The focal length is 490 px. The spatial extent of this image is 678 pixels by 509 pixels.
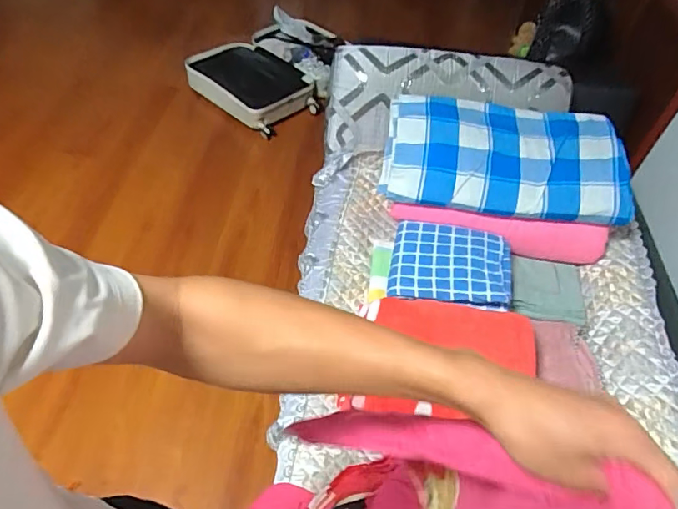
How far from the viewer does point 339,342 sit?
0.329 metres

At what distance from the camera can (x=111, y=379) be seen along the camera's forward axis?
1.328 meters

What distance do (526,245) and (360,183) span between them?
1.699 feet

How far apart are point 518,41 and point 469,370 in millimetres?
1678

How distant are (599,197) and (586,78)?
63.1 centimetres

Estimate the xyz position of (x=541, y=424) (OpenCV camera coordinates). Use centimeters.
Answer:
(12.4, 10.3, 29.9)

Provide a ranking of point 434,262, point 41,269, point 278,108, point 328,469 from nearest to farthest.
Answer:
point 41,269 < point 328,469 < point 434,262 < point 278,108

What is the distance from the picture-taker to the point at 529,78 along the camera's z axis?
1407 millimetres

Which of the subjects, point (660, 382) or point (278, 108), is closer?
point (660, 382)

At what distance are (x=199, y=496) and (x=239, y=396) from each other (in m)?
0.265

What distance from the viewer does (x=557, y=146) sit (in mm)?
1241

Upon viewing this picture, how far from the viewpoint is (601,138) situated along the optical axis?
48.47 inches

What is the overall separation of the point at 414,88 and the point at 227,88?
975 millimetres

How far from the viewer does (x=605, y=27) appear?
152.6cm

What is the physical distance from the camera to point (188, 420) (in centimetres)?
134.8

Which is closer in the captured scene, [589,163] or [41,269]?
[41,269]

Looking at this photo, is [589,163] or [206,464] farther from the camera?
[206,464]

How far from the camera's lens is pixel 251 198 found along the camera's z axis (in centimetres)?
202.7

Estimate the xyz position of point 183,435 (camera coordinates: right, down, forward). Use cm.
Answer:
(-42.1, 49.0, 132.7)

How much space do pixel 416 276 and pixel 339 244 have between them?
286 mm

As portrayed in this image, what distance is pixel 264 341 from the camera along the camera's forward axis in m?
0.326

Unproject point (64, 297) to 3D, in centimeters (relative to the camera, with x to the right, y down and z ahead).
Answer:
(-14.0, 2.2, 25.1)

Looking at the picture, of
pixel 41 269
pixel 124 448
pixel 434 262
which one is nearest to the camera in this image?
pixel 41 269
